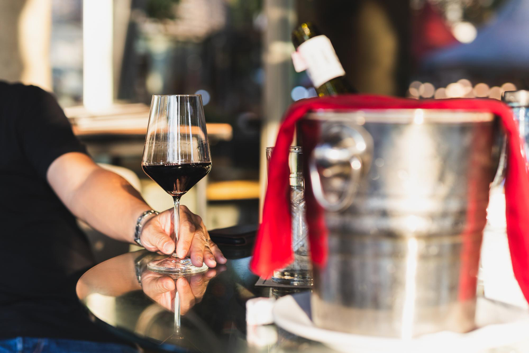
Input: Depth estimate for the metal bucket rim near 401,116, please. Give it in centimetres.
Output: roughly 72.3 centimetres
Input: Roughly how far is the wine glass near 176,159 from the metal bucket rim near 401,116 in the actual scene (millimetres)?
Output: roughly 462 millimetres
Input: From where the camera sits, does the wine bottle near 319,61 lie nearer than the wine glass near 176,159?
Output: yes
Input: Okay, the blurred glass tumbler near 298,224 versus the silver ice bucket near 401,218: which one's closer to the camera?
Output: the silver ice bucket
